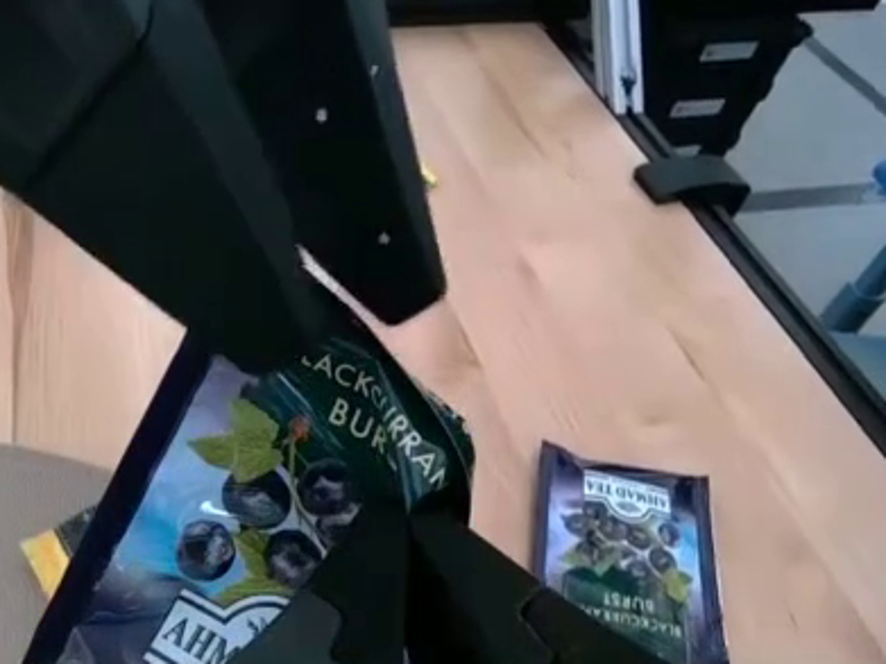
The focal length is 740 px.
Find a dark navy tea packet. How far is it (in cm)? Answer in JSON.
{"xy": [626, 524], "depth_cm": 25.9}
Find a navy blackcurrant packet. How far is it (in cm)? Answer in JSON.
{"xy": [263, 454], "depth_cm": 11.0}
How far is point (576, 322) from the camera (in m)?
0.325
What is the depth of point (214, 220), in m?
0.080
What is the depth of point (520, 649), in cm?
6.3
